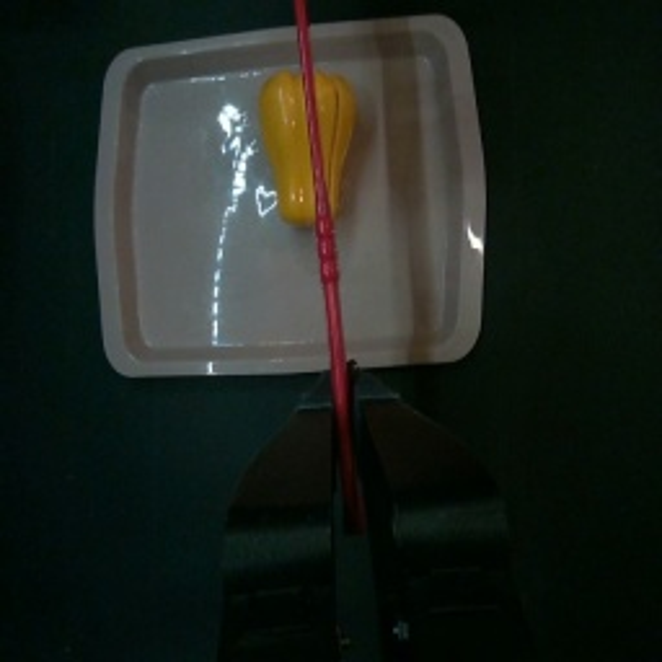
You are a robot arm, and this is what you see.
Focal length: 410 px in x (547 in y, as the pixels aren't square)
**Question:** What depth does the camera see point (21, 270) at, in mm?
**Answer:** 239mm.

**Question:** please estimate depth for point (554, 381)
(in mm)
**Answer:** 211mm.

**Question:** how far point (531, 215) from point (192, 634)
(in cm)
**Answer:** 25.5cm.

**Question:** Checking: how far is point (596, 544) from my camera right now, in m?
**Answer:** 0.208m.

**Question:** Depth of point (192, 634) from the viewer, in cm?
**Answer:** 22.8cm.

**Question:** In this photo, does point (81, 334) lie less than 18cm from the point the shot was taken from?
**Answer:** No.

